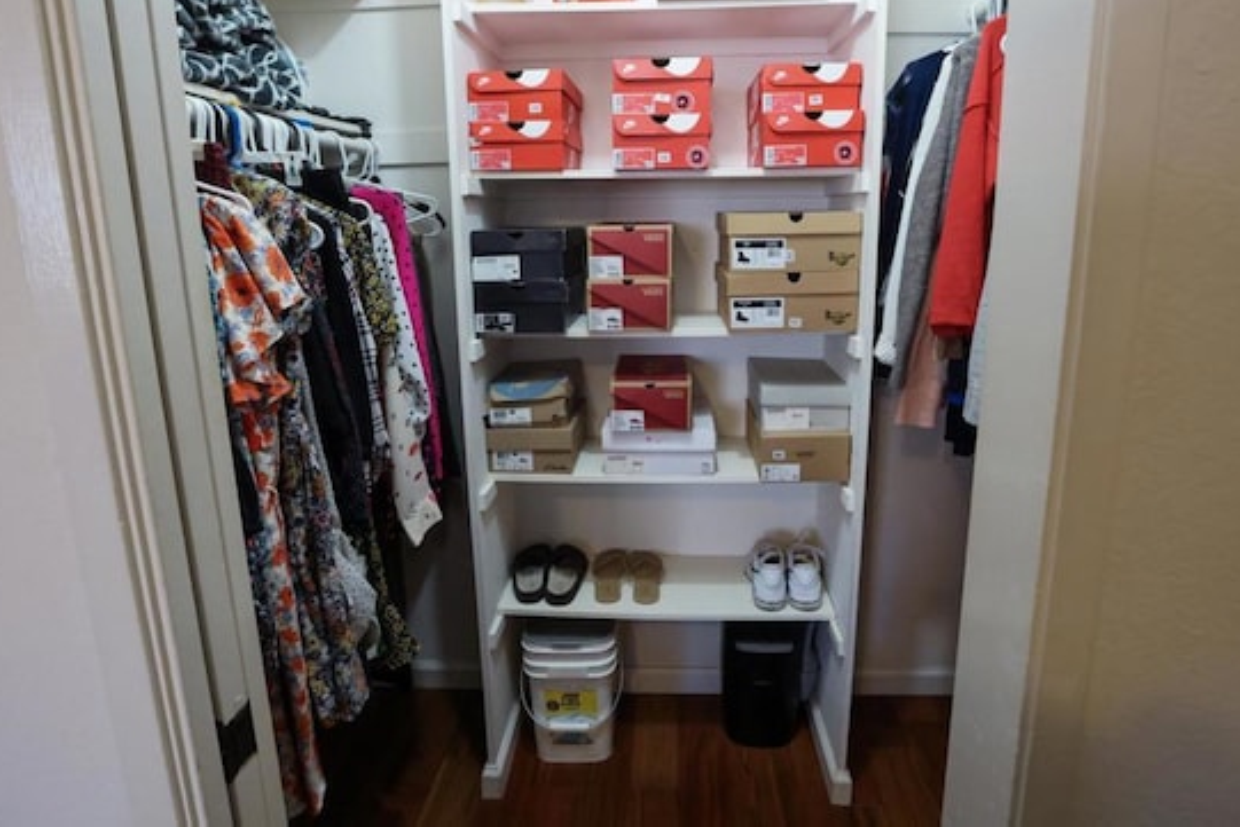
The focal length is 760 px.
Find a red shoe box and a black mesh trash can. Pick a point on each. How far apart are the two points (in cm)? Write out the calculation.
Red shoe box: at (805, 88), depth: about 143.5 cm
Black mesh trash can: at (762, 681), depth: about 177.2 cm
Difference in the image plane: about 127.6 cm
Depth difference = 177.2 - 143.5 = 33.7 cm
Straight-line distance = sqrt(difference in the image plane^2 + depth difference^2) = sqrt(127.6^2 + 33.7^2) = 132.0 cm
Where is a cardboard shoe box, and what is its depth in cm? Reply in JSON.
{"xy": [789, 241], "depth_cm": 147.9}
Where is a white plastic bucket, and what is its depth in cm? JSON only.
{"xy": [571, 688], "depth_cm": 176.0}
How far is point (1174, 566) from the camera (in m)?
0.68
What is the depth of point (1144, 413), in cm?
66.0
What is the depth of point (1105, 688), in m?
0.70
